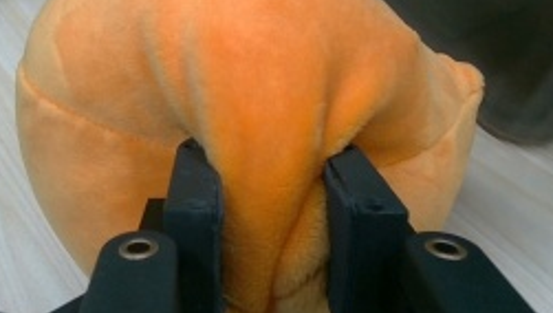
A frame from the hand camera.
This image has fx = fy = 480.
Along the camera's viewing axis, pixel (386, 272) is 7.9 cm out.
Pixel (278, 12) appears at a camera distance of 8.2 cm.
The image puts pixel (543, 146) at a depth of 23.7 cm.
The z-distance from the camera to pixel (338, 7) is 8.7 cm.
